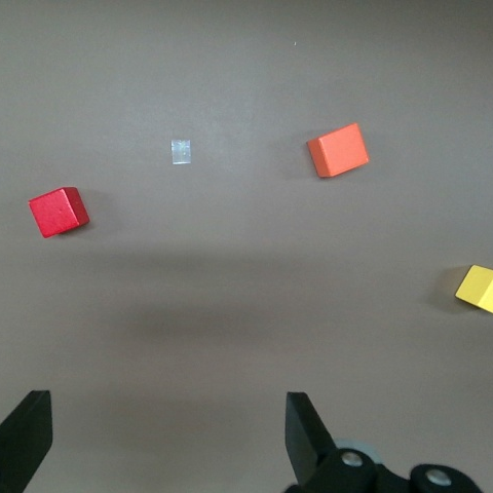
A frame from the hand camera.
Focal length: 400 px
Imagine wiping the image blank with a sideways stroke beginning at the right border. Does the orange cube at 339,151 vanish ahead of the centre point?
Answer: Yes.
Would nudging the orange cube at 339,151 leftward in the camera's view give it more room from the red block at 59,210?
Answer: No.
